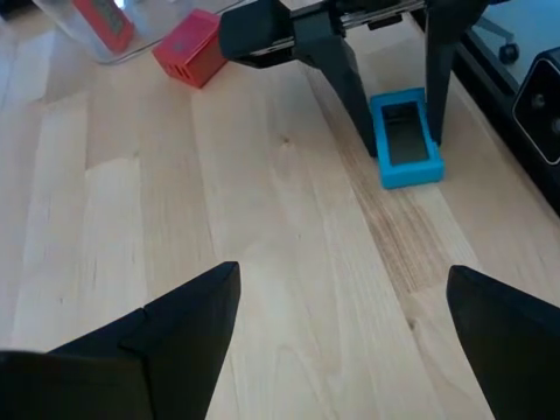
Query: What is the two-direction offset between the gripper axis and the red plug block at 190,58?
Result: The gripper should go 10.1 centimeters left and 6.9 centimeters up.
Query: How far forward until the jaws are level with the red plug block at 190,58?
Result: 21.9 centimeters or so.
